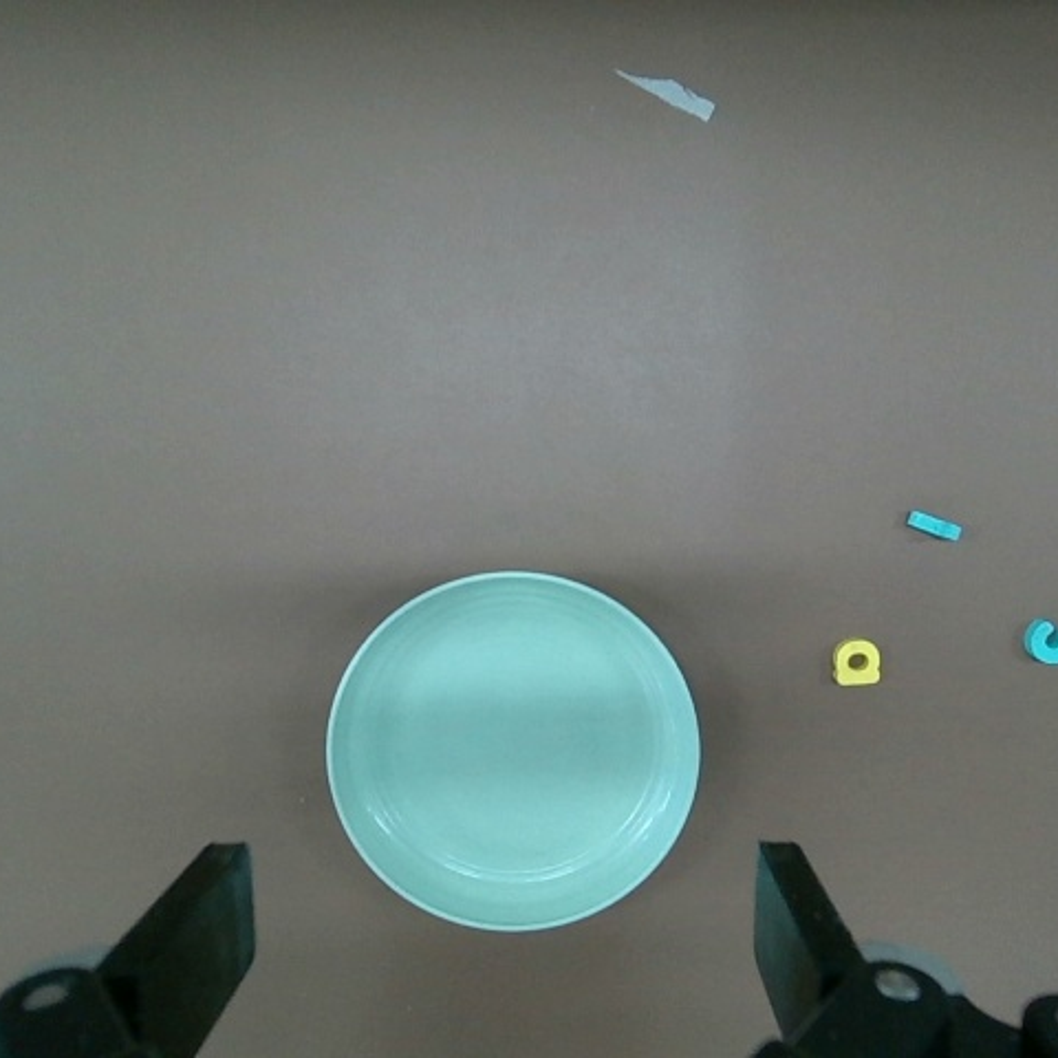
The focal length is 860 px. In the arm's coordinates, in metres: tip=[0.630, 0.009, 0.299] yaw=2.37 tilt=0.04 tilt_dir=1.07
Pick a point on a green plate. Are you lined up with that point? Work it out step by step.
Green plate: pixel (516, 739)
Going straight down, the gripper lands at: (534, 587)
Error right in the image ~ -0.013 m
Error up in the image ~ -0.087 m
Image right, in the arm's axes = (cos(yaw), sin(yaw)) = (cos(2.37), sin(2.37)) = (-0.717, 0.697)
Image up, in the arm's axes = (-sin(yaw), cos(yaw)) = (-0.697, -0.717)
Move = error right * image right + error up * image up = -0.013 * (-0.717, 0.697) + (-0.087) * (-0.697, -0.717) = (0.070, 0.053) m
Target = tip + move = (0.630, 0.009) + (0.070, 0.053) = (0.700, 0.062) m
Length of the move = sqrt(0.070**2 + 0.053**2) = 0.088 m
Lined up (within 0.02 m)? 0.088 >= 0.02, so no
